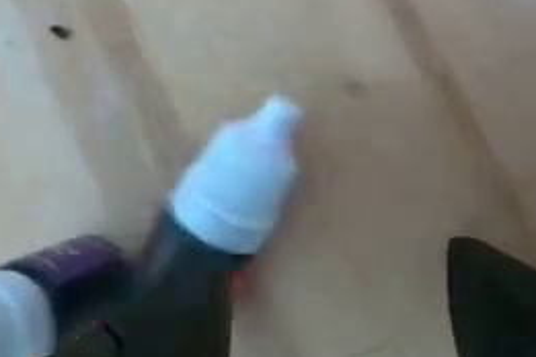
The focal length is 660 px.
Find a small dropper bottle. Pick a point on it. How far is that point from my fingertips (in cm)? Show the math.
Where the fingertips would meet: pixel (341, 264), depth ≈ 10.9 cm
Small dropper bottle: pixel (212, 208), depth ≈ 10.6 cm
Forward = object depth − fingertip depth = 10.6 − 10.9 = -0.3 cm
Right of the fingertips ≈ -2.1 cm
Down from the fingertips ≈ -0.9 cm
Straight-line distance = √(forward² + right² + down²) = √((-0.3)² + (-2.1)² + (-0.9)²) = 2.3 cm
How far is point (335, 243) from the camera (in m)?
0.114
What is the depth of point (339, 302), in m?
0.115
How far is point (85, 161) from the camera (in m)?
0.135
